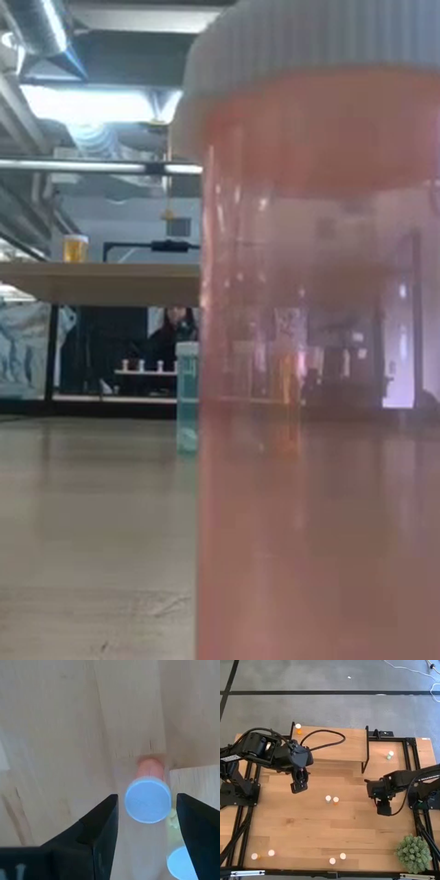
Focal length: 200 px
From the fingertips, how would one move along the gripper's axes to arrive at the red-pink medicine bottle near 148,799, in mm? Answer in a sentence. Seen from the gripper's frame, the fingertips reach the red-pink medicine bottle near 148,799 by moving 2 millimeters to the left, 4 millimeters up and 5 millimeters back.
